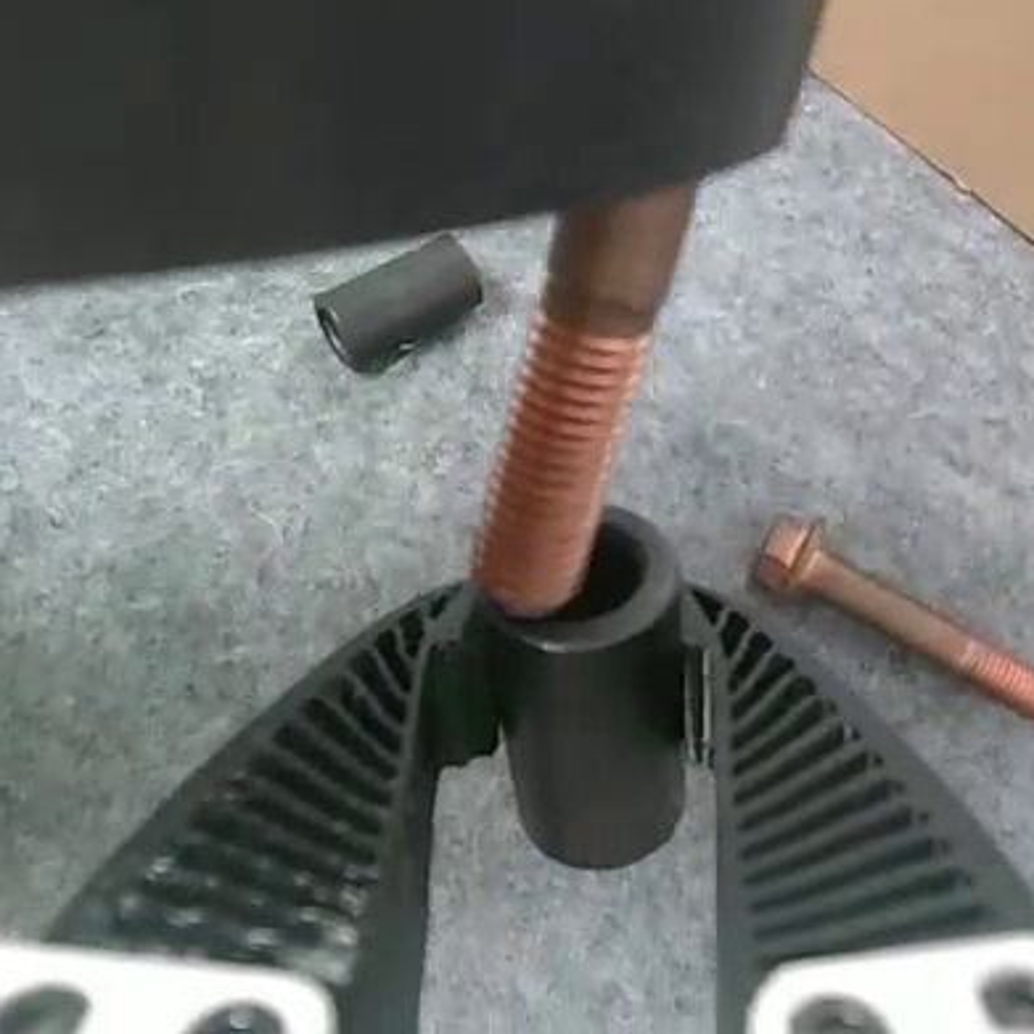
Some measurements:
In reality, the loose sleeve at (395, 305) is 2 cm wide.
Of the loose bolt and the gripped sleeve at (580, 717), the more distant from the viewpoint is the loose bolt.
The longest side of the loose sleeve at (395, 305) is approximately 4 cm.
